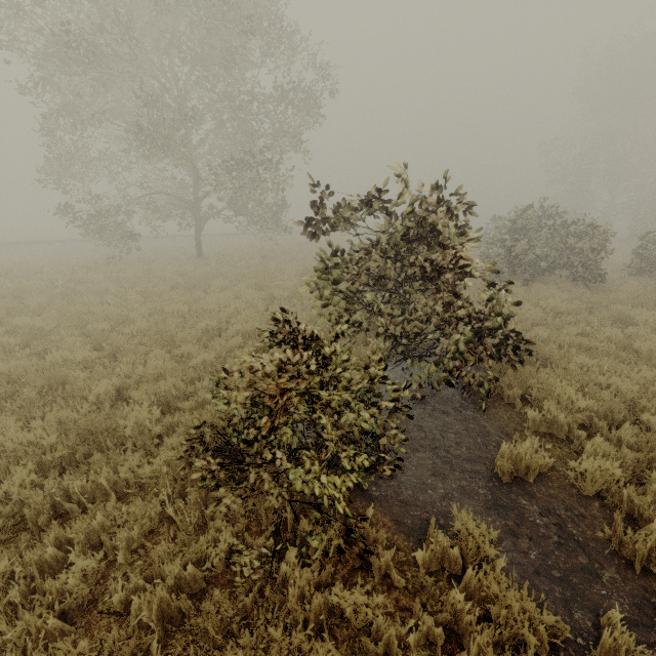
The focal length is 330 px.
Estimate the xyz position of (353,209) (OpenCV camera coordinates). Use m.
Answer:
(0.39, -1.84, 5.10)

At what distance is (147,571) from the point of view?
9.82ft

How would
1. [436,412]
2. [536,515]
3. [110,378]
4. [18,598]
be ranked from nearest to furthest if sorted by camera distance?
[18,598] → [536,515] → [436,412] → [110,378]

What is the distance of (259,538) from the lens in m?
3.14

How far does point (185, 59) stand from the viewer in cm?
1409

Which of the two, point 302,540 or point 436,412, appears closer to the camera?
point 302,540

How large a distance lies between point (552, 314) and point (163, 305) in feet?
39.5

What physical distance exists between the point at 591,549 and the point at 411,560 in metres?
1.87

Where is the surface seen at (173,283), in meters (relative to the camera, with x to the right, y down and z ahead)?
(-6.32, -1.83, 13.44)

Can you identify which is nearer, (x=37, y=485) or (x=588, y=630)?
(x=588, y=630)

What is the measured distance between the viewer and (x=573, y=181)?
34.0 metres

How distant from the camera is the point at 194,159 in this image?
18766 millimetres

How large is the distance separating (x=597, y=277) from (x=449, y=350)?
12286mm

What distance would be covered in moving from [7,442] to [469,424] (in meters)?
6.28

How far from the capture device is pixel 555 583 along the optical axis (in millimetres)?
3049

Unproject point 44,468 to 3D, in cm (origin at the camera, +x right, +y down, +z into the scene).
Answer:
(-363, 181, 420)

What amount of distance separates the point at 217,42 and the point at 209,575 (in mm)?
18924

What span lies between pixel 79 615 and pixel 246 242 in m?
29.4

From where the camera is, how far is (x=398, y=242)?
13.5 feet

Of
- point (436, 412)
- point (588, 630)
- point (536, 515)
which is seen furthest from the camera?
point (436, 412)

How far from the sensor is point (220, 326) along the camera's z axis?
29.7 ft

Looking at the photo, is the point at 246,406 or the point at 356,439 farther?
the point at 246,406
